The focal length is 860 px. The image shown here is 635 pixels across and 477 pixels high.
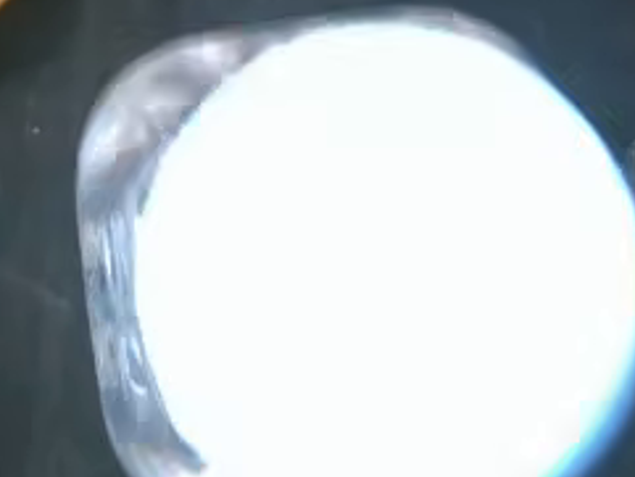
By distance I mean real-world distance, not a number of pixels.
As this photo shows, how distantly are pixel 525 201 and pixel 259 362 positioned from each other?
0.033m

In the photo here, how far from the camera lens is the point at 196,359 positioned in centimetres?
8.8

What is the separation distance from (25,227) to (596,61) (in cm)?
15.2

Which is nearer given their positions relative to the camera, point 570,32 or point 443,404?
point 443,404

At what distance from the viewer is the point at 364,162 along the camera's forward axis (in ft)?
0.295

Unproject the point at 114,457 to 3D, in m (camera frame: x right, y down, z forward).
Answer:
(-0.052, 0.055, 0.216)

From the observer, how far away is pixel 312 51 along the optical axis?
9.5cm

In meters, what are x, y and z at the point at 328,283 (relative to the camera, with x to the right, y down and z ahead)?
(0.001, 0.004, 0.088)

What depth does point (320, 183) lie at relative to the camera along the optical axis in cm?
8.9

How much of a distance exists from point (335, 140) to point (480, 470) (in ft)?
0.121

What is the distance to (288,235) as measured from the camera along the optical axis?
8.9 centimetres

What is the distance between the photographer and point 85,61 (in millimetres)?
218

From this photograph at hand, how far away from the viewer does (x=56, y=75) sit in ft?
0.713

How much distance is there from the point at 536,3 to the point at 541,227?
0.145 m

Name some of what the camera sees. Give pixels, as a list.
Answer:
- clear water bottle [375, 264]

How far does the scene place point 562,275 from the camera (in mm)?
93

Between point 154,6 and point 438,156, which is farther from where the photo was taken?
point 154,6

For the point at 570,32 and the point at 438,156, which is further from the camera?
the point at 570,32
